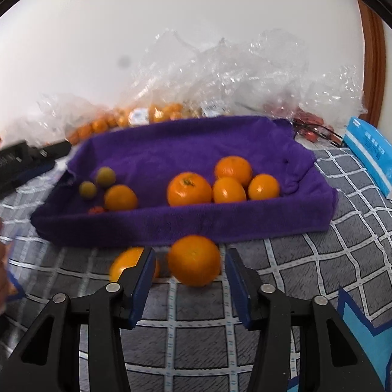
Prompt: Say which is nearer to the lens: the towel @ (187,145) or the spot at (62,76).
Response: towel @ (187,145)

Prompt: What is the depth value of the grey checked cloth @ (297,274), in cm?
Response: 12.8

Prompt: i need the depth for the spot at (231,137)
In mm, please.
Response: 293

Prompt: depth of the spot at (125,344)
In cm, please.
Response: 9.6

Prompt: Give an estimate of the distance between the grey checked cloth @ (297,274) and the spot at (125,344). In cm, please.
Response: 14.6

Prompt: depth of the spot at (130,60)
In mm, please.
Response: 361

